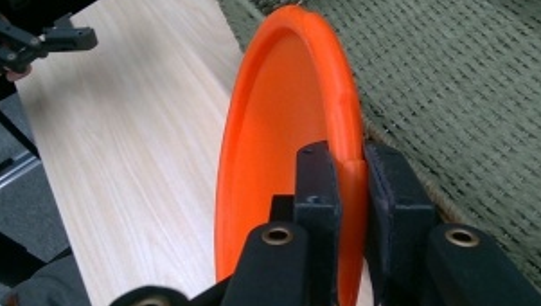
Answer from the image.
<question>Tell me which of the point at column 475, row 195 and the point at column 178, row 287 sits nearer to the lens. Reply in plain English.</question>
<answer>The point at column 475, row 195, it seems.</answer>
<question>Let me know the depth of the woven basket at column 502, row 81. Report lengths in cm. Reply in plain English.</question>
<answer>Estimated at 33.3 cm.</answer>
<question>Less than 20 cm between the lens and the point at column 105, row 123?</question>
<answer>no</answer>
